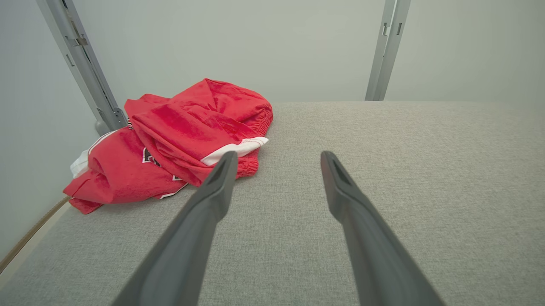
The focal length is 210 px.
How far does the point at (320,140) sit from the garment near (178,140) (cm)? 20.7 centimetres.
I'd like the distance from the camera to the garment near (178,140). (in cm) 25.0 centimetres.
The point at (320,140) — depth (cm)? 33.1 centimetres.
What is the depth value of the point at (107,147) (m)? 0.242 metres.
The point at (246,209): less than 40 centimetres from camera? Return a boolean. True
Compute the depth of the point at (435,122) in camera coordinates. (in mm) 370 millimetres.
